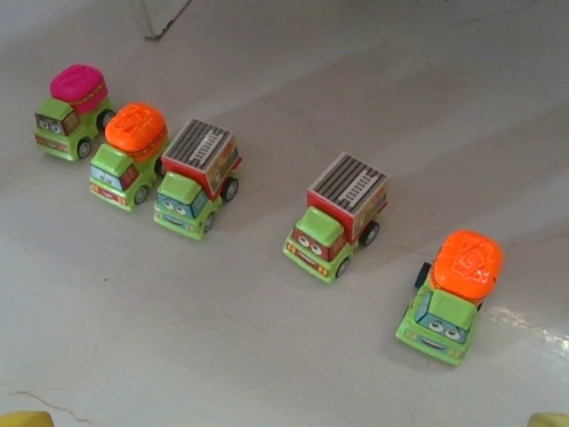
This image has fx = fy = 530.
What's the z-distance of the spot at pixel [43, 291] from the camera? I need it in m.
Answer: 0.261
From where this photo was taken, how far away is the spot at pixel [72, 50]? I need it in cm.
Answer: 36.7
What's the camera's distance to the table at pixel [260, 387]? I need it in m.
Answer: 0.225
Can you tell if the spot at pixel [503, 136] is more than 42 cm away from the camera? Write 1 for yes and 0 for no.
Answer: 0
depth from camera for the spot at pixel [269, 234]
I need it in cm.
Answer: 26.9
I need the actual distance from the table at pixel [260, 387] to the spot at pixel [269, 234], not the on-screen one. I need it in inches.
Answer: 3.1
